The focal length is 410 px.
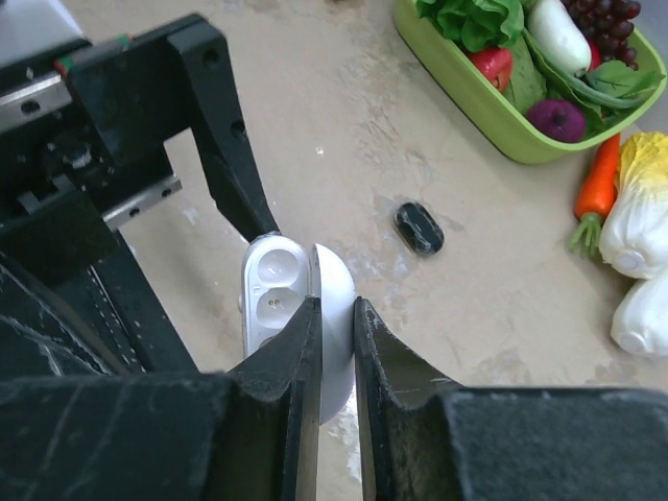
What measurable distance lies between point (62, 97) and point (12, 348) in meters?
0.32

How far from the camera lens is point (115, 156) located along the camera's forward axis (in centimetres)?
17.9

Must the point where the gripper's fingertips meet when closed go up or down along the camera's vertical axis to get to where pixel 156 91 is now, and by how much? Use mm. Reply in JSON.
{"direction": "up", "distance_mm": 89}

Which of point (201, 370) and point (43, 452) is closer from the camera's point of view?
point (43, 452)

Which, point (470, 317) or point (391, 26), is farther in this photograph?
point (391, 26)

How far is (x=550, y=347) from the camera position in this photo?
47.0 cm

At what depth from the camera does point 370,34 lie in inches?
22.47

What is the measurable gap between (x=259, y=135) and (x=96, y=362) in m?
0.37

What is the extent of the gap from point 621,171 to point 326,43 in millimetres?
421

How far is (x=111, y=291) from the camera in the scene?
0.40m

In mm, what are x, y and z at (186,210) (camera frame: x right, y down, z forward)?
(-168, -50, 442)

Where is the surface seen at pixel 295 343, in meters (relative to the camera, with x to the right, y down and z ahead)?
(-0.011, 0.020, 0.096)

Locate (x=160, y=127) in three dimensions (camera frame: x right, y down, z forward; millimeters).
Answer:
(-84, -59, 187)

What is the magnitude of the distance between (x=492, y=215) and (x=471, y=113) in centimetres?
14.1

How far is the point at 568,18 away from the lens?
1.758ft

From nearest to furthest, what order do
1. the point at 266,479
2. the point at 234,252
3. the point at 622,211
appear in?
1. the point at 266,479
2. the point at 234,252
3. the point at 622,211

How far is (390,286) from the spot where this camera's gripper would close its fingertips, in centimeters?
31.4

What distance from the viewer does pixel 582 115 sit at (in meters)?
0.51

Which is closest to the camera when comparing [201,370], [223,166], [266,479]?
[266,479]

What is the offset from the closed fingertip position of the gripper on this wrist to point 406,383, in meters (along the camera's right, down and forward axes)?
(0.013, 0.005, -0.076)

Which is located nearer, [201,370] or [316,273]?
[316,273]

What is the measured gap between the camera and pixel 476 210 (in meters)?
0.51

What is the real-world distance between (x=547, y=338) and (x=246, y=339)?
430mm

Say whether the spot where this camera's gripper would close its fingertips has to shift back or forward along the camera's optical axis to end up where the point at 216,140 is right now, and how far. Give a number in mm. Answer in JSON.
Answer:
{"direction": "forward", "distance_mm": 32}

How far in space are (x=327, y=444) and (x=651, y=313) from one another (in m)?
0.37

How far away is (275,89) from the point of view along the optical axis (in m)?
0.51

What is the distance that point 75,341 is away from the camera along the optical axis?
162 millimetres
